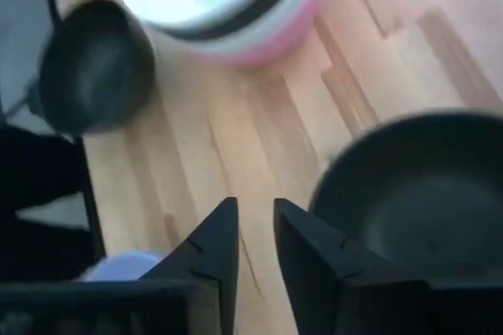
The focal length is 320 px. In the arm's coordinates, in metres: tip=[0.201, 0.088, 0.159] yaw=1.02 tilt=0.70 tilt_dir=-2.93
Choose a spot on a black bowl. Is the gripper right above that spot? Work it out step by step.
Black bowl: at (432, 191)
Where the gripper would land: (343, 204)
Offset right in the image ≈ 0.054 m
Offset up in the image ≈ 0.009 m
Image right, in the arm's axes = (cos(yaw), sin(yaw)) = (cos(1.02), sin(1.02)) = (0.523, 0.852)
Image up, in the arm's axes = (-sin(yaw), cos(yaw)) = (-0.852, 0.523)
Move = offset right × image right + offset up × image up = 0.054 × (0.523, 0.852) + 0.009 × (-0.852, 0.523) = (0.021, 0.051) m
Target = tip + move = (0.201, 0.088) + (0.021, 0.051) = (0.222, 0.139) m
Length of the move = √(0.021² + 0.051²) = 0.055 m
Lined up (within 0.02 m)? 0.055 ≥ 0.02, so no
